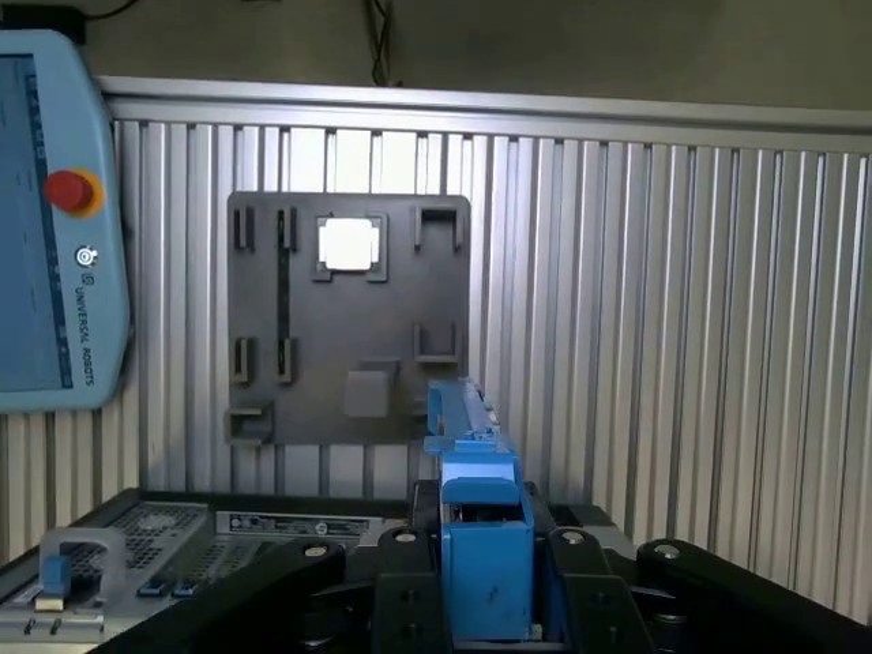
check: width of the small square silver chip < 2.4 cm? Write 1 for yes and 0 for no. 0
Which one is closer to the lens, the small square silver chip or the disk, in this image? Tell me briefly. Going with the disk.
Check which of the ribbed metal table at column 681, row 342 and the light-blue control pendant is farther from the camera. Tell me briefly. the ribbed metal table
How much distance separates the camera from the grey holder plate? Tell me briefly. 32.8 cm, roughly.
